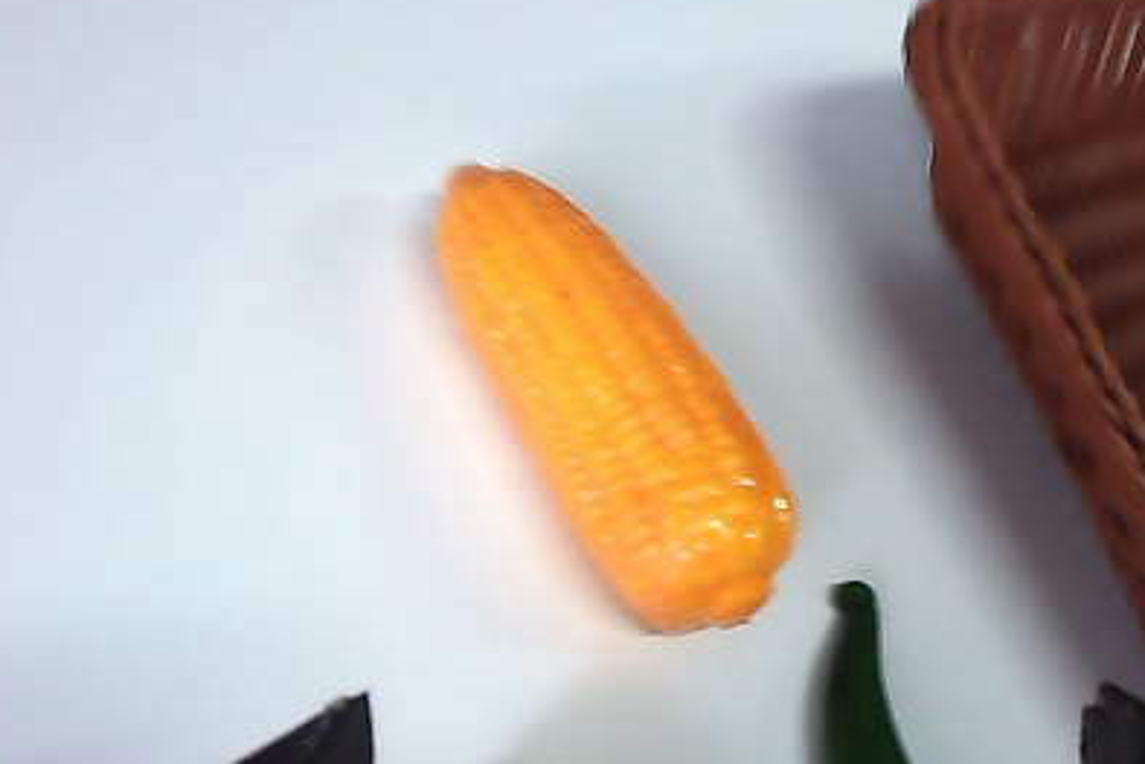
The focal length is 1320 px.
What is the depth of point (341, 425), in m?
0.33
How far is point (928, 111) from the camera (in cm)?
36.8
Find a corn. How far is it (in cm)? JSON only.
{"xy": [666, 483], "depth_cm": 30.1}
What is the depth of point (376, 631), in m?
0.31
